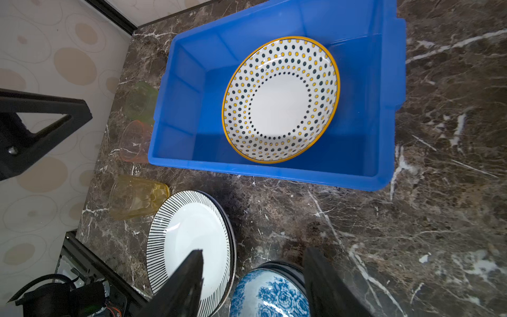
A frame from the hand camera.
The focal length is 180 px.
**Question:** To move the marble to the centre of the picture, should it be slid left or right?
**Answer:** left

**Question:** Taking the marble as zero, is the gripper's sideways error toward the camera's left or right?
**Answer:** left

